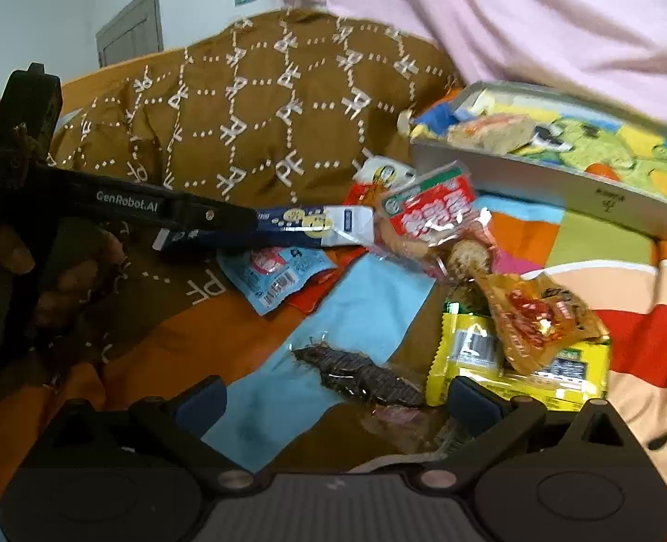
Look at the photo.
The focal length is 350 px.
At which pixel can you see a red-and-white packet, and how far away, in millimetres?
(428, 209), 211 millimeters

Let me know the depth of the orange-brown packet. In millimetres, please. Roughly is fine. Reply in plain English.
158 millimeters from the camera.

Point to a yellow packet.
(471, 364)

